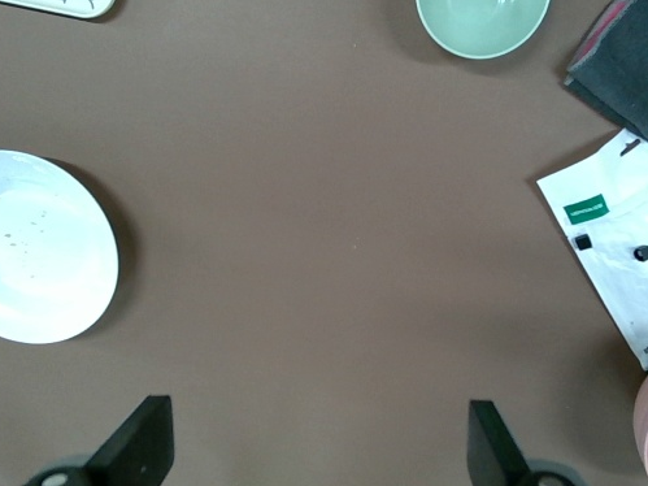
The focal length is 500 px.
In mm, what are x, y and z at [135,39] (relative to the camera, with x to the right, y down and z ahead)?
(-196, -212, 529)

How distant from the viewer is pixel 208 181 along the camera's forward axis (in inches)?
22.10

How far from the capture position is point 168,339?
2.042 ft

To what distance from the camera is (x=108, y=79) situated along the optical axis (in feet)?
1.786

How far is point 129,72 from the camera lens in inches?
21.22

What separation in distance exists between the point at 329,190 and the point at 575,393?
37.5 centimetres

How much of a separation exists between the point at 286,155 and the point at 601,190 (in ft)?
1.096

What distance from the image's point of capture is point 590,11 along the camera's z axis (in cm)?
46.6

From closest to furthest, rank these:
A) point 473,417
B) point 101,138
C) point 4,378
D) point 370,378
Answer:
point 473,417, point 101,138, point 370,378, point 4,378

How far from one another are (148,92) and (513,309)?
46.6cm

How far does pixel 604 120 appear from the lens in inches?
19.35

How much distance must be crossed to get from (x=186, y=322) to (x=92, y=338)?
0.401 feet

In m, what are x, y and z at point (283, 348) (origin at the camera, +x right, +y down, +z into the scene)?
(-0.047, 0.126, 0.607)

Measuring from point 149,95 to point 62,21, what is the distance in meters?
0.115

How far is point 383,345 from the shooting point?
0.590 m

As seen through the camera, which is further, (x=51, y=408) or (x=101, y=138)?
(x=51, y=408)

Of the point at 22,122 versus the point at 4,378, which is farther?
the point at 4,378

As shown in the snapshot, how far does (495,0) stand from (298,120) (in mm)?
227

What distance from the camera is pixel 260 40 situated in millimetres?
514

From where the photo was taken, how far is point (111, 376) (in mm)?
646

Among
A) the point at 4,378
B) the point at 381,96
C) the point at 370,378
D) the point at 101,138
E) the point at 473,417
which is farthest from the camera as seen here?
the point at 4,378

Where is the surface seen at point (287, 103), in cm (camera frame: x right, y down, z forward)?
(-3.8, -14.7, 52.8)

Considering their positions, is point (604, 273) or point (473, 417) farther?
point (604, 273)
